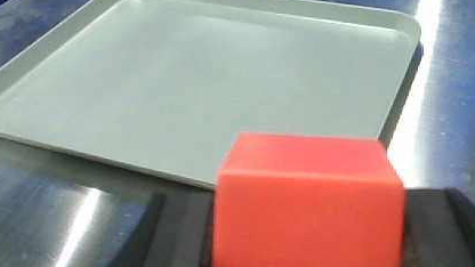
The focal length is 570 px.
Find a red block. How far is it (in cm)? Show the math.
Location: (307, 243)
Edges: (213, 241), (401, 249)
Apparent span = sqrt((401 - 213)^2 + (249 - 241)^2) = 188 px
Physical span ≈ 3.4 cm
Depth = focal length * physical span / apparent span = 570 * 3.4 / 188 = 10.3 cm
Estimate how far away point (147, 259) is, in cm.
9.4
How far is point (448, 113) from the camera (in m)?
0.45
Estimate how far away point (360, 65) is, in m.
0.50
